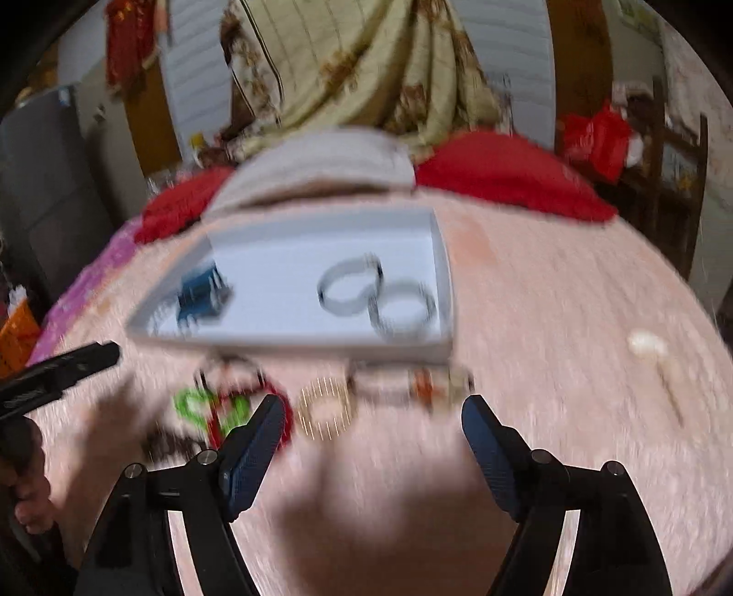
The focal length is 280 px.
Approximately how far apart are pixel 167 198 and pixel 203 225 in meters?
0.207

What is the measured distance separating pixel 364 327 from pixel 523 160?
1.374 feet

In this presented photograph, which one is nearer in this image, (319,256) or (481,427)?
(481,427)

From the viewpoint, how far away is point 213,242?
0.378m

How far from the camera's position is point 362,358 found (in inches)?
7.61

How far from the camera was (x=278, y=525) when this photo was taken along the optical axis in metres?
0.125

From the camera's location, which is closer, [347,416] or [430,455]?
[430,455]

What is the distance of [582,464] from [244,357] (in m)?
0.256

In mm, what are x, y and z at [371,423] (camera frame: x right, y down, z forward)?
(2, 61, 170)

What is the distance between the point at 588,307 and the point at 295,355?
269mm

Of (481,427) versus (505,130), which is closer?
(481,427)

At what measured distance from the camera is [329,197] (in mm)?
477

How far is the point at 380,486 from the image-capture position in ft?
0.458

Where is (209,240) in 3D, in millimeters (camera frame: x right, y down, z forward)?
(-247, -132, 376)

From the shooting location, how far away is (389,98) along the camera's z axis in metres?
0.737

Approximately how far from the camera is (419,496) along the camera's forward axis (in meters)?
0.132

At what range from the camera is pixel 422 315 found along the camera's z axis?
0.230 m

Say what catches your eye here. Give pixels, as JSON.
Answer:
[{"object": "gold bangle", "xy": [325, 408]}, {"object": "shallow white tray", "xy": [439, 256]}, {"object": "red bangle", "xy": [286, 415]}]
